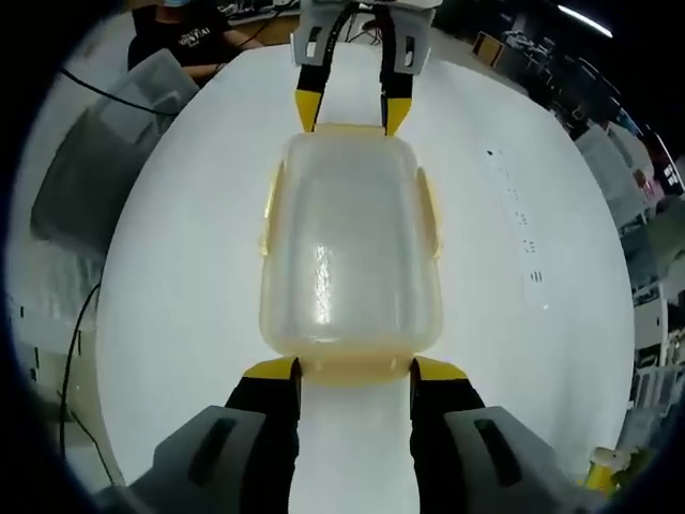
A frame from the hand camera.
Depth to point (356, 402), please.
Depth: 17.0cm.
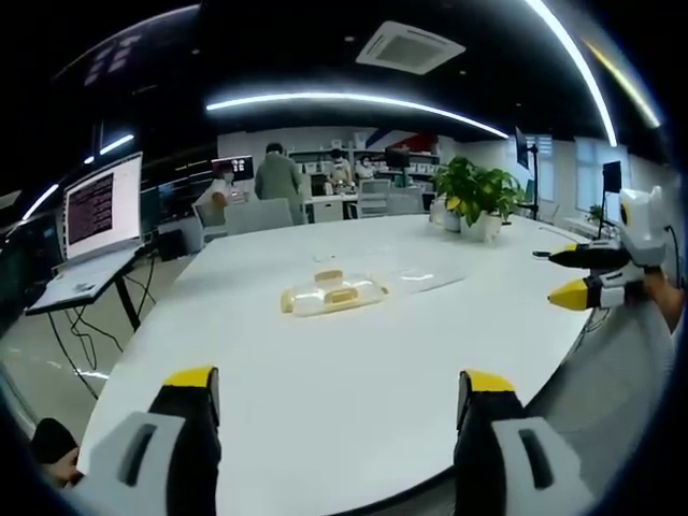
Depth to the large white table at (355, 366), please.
Depth: 27.2cm.
